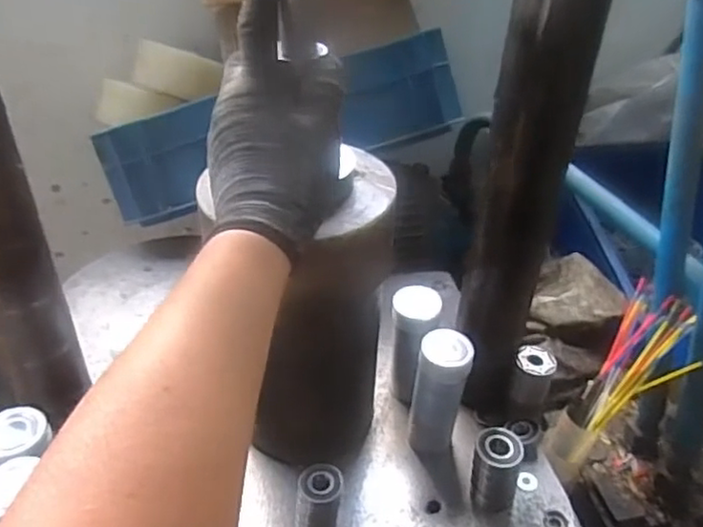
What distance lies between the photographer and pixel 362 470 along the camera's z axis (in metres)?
0.580

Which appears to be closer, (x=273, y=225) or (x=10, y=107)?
(x=273, y=225)

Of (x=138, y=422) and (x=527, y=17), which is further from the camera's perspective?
(x=527, y=17)

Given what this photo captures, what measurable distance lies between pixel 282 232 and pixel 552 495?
371 millimetres

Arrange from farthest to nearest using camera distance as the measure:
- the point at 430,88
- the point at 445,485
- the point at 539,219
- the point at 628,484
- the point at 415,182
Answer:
1. the point at 415,182
2. the point at 430,88
3. the point at 628,484
4. the point at 445,485
5. the point at 539,219

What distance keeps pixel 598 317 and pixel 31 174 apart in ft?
2.959

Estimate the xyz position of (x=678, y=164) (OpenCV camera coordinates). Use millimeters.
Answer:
(290, -88, 566)

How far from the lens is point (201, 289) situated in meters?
0.311

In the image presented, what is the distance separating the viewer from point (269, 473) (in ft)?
1.890

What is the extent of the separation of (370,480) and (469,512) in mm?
175

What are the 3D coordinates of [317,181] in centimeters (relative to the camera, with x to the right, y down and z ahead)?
(-2.0, -4.8, 37.5)

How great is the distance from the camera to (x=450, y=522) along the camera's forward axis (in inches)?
21.30

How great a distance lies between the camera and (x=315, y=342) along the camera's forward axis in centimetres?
51.2

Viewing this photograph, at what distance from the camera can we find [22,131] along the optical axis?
1028 millimetres

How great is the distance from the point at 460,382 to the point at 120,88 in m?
0.600

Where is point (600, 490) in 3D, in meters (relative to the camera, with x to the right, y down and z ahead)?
(0.261, 0.238, 0.669)

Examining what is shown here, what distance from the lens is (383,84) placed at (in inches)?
28.69

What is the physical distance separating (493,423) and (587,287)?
30.0 cm

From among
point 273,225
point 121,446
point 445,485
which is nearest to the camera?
point 121,446

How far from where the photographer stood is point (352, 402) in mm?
577

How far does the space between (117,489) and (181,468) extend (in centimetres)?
2.4

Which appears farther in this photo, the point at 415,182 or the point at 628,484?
the point at 415,182

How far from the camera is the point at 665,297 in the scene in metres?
0.614
